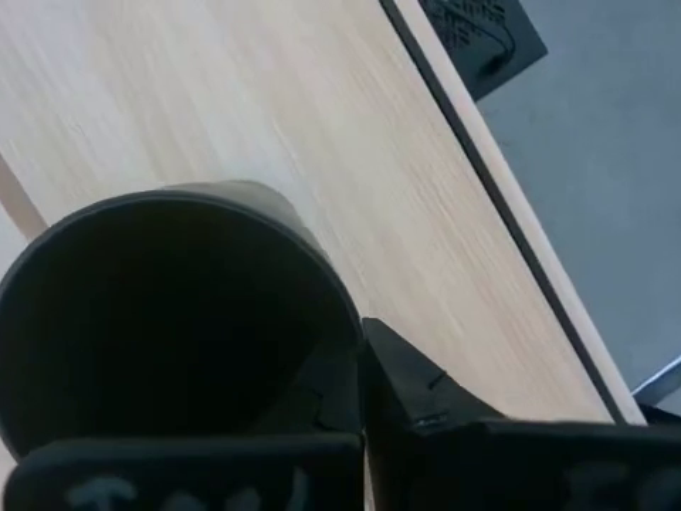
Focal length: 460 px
Please report the distance between the lens and the point at (x=78, y=342). Report lengths in mm. Return JSON.

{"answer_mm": 107}

Need the closer of the point at (x=359, y=68) and the point at (x=588, y=335) to the camera. Return JSON.

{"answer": "point at (x=359, y=68)"}

Distance of the point at (x=107, y=136) from the lens (mm)? Return JSON.

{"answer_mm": 207}

What distance is the point at (x=414, y=308) from the camera at (mm)? Return JSON.

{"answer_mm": 248}

Farther one, the point at (x=388, y=163) or the point at (x=670, y=307)? Return JSON.

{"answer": "point at (x=670, y=307)"}

distance the point at (x=414, y=308) and the point at (x=78, y=342)
Report lengths in mm. Return JSON.

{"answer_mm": 175}

How far is the point at (x=670, y=307) from the point at (x=588, y=335) (mm)? Return JSON.

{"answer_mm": 1361}

